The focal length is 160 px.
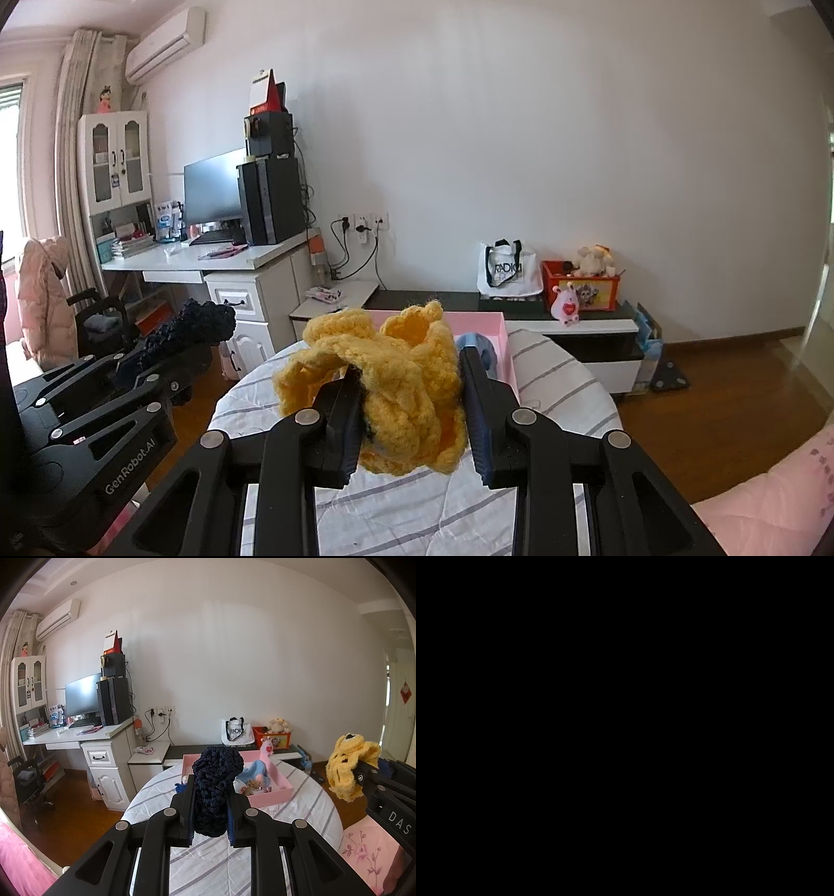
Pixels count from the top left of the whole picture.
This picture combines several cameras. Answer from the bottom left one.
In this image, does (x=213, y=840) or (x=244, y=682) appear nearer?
(x=213, y=840)

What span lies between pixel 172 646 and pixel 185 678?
13.92 inches

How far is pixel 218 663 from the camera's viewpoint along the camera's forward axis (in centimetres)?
144.8

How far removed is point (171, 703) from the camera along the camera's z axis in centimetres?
155.6

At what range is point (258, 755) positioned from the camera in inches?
24.38

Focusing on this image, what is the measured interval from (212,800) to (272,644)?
177.8 centimetres

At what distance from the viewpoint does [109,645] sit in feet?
3.54

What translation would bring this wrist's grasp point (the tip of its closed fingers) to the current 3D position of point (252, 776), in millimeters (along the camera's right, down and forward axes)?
(136, 79, 370)

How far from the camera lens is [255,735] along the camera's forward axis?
156.3 centimetres

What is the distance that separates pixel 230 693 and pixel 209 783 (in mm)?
1551

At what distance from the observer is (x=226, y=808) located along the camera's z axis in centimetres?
9.3

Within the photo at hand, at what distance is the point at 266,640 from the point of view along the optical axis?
1.38 meters

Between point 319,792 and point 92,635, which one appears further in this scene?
point 92,635

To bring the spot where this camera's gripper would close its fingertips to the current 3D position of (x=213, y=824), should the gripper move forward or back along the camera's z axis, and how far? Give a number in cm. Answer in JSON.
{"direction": "back", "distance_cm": 3.9}

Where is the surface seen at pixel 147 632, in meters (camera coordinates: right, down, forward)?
(-0.620, -1.081, 1.287)

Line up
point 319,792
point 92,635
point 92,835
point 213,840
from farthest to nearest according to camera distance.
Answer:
point 92,635
point 92,835
point 319,792
point 213,840

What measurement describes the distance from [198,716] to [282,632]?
1313 millimetres

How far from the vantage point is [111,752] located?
3.576 feet

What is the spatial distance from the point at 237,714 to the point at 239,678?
365 millimetres

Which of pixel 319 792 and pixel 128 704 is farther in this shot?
pixel 128 704

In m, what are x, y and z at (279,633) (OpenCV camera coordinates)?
(0.730, -1.125, 1.350)

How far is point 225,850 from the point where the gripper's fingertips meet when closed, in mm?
263

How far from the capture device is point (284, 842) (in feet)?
0.21

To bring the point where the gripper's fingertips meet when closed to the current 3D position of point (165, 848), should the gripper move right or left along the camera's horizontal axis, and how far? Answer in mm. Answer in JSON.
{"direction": "left", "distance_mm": 19}

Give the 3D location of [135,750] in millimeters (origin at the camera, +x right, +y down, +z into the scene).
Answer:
(-691, 92, 1419)

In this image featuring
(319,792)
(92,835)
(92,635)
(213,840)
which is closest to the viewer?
(213,840)

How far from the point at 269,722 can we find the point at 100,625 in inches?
85.51
